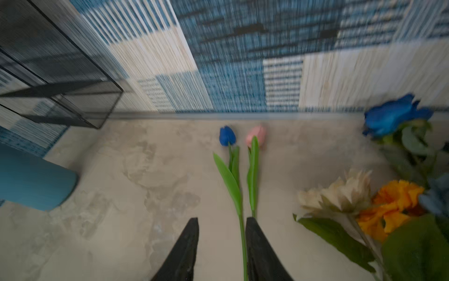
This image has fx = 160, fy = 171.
Input: where is the small orange flower relative to the camera? answer as x, y, z in inches, using x right, y down, z forward.
Output: (7.3, 2.6, 6.7)
Input: Express the cream sunflower's location in a fingertip-centered frame whose axes match the camera (x right, y down, z forward). Units: inches.
Output: (5.2, 0.2, 3.2)
